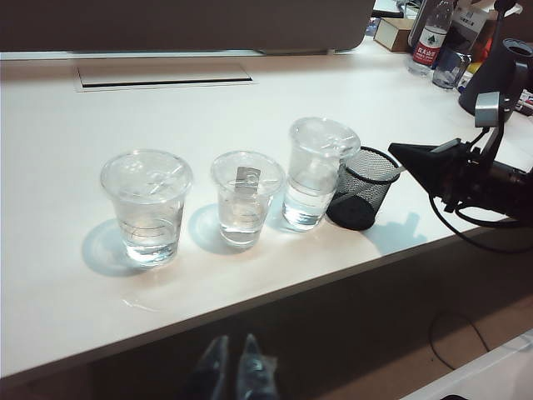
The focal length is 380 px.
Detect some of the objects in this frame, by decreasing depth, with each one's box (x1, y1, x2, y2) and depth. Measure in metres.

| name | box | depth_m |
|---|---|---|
| cardboard box | [374, 18, 414, 52] | 1.244 |
| plastic water bottle | [407, 0, 454, 76] | 1.111 |
| clear glass mug | [432, 48, 471, 89] | 1.081 |
| black mesh pen holder | [326, 147, 399, 230] | 0.540 |
| clear plastic cup | [282, 118, 361, 231] | 0.488 |
| clear plastic cup | [212, 151, 285, 248] | 0.472 |
| clear plastic cup | [101, 149, 192, 268] | 0.406 |

